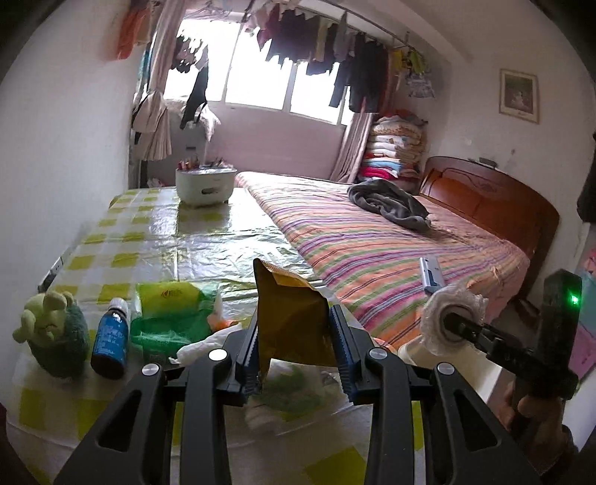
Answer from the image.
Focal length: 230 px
Does the green packet at (168, 310) lie beyond 60 centimetres of the camera? True or false?
False

hey which is further back, the checked table at (123, 257) or the blue bottle at (110, 343)
The checked table

Depth order question: does the white container at (205, 185) come after the crumpled yellow-brown wrapper at (292, 317) going away from the camera? True or false?
True

When you look at this picture and think about how far things are from the camera, which would you say is nearer, the spot at (436, 191) or the spot at (329, 173)?
The spot at (436, 191)

